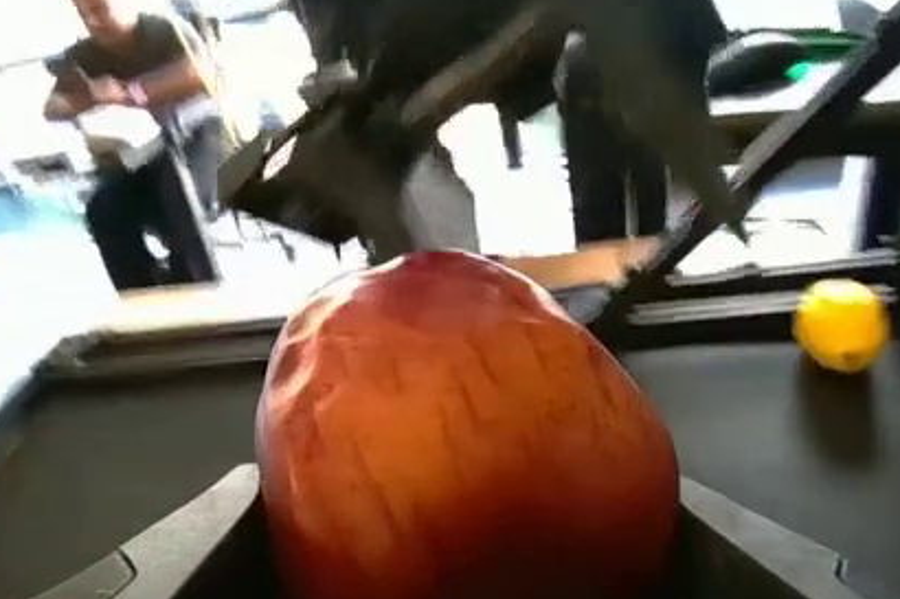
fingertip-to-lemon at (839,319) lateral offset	right: 261 mm
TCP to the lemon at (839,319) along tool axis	327 mm
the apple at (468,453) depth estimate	80 mm
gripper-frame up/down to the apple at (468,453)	up: 20 mm
